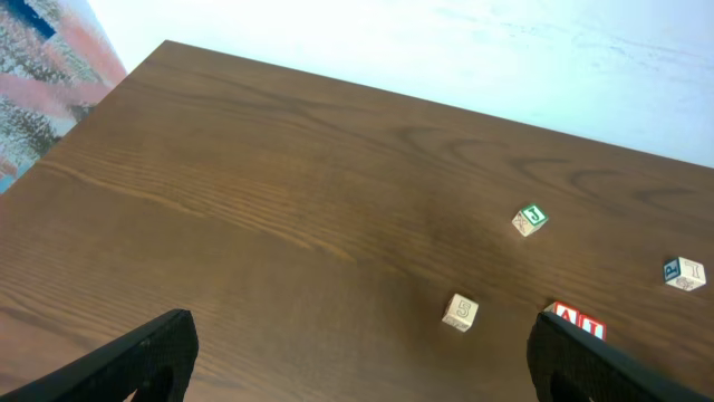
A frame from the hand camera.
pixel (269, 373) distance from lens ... 40.5 cm.
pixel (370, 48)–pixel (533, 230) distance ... 41.8 cm.
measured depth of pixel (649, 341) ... 44.5 cm.
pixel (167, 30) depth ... 74.2 cm.
